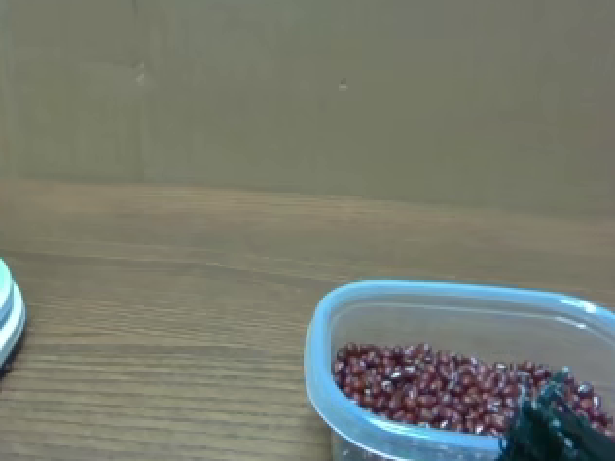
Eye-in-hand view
Point x=199, y=117 is at a depth of 601 mm.
In camera coordinates, point x=28, y=286 has a depth of 451 mm.
Point x=466, y=211 has a depth from the camera of 622 mm.
Going straight from point x=466, y=211 to point x=199, y=117 covers 266 mm.
The depth of point x=174, y=4 is 554 mm.
Seen from the camera, point x=386, y=90 lies at a depth of 584 mm.
